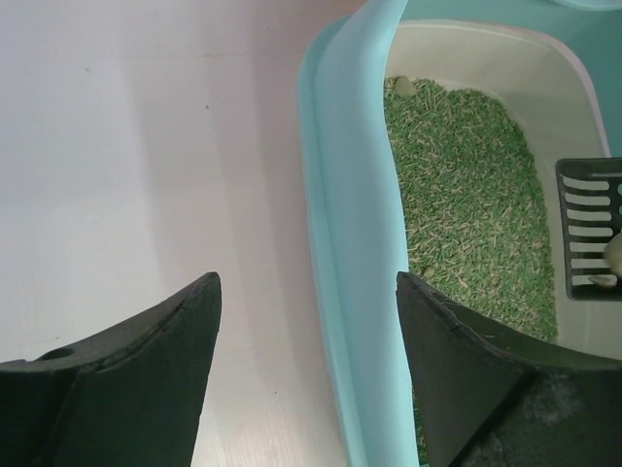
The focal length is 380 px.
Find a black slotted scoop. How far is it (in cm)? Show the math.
Position in the image: (588, 182)
Edges: (588, 159), (588, 300)
Apparent span = 300 - 159 = 141 px
True span ~ 9.7 cm
Distance from the camera = focal length * true span / apparent span = 380 * 9.7 / 141 = 26.1 cm
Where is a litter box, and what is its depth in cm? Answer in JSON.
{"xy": [545, 57], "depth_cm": 38.9}
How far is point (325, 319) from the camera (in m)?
0.27
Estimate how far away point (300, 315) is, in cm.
36.5
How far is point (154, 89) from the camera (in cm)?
36.1
